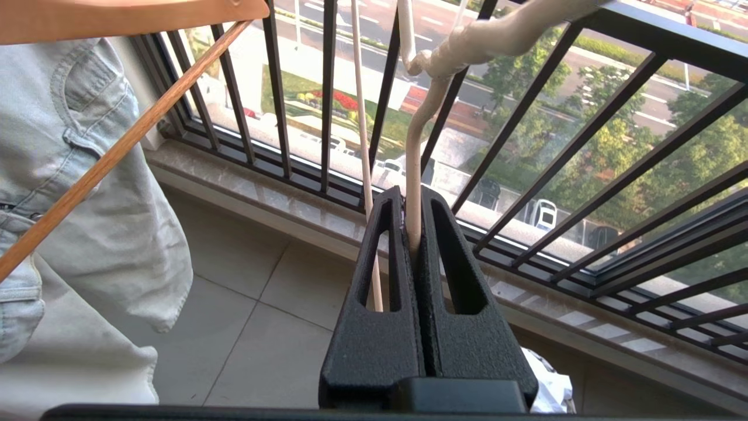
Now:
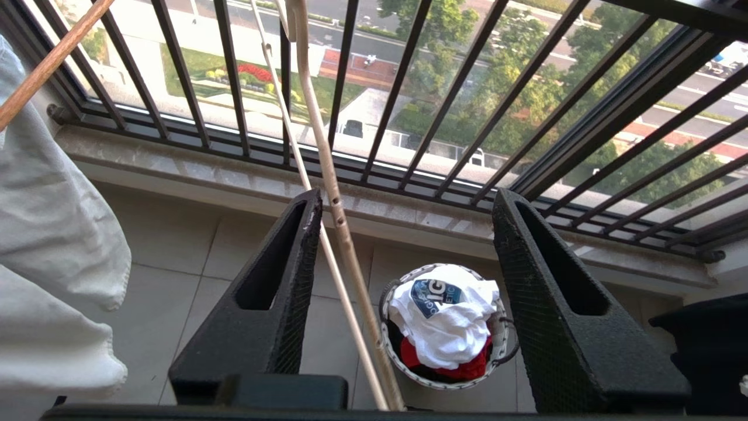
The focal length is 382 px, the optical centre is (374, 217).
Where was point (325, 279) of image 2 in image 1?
hidden
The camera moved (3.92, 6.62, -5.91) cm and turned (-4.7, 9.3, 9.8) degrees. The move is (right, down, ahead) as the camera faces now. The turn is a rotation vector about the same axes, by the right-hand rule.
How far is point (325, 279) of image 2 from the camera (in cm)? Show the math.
Same point in image 1: hidden, so can't triangulate
Depth by eye: about 143.5 cm
